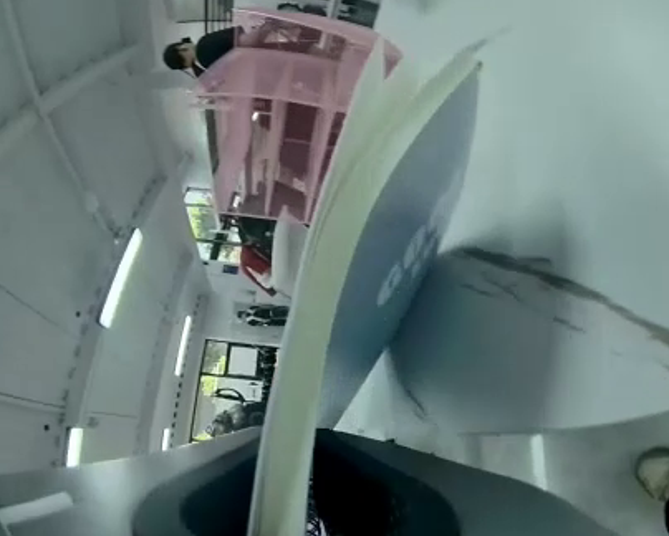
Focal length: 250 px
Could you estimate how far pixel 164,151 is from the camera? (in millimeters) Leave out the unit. 3061
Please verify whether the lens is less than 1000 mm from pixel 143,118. no
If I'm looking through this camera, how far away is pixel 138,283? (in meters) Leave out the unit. 2.986
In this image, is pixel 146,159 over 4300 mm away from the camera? no
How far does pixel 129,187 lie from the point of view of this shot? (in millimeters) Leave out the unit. 2591
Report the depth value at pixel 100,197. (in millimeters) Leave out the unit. 2034
